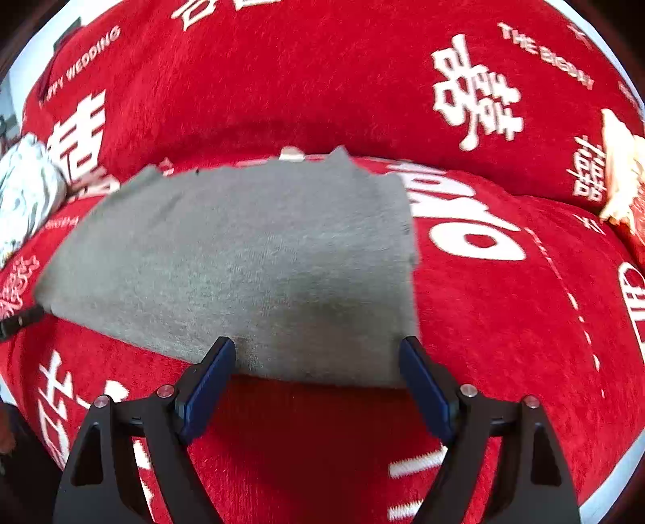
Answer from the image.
<question>Checking: how far is the spot at pixel 512,381 from my camera right now?
1. 12 centimeters
2. 17 centimeters</question>
<answer>1. 12 centimeters</answer>
<question>In this picture, how far from the camera is the small white tag at 291,153?
1. 148 centimeters
2. 74 centimeters
3. 37 centimeters</question>
<answer>3. 37 centimeters</answer>
<question>Seen from the camera, which is farther off, the spot at pixel 449,349 or the spot at pixel 229,169?
1. the spot at pixel 229,169
2. the spot at pixel 449,349</question>
<answer>1. the spot at pixel 229,169</answer>
<question>Which would the camera see as farther away: the spot at pixel 273,458 or the spot at pixel 273,356?
1. the spot at pixel 273,356
2. the spot at pixel 273,458</question>
<answer>1. the spot at pixel 273,356</answer>
<question>Does the spot at pixel 248,308 fall at a range of less than 7.5 centimeters from the camera?
1. No
2. Yes</question>
<answer>1. No</answer>
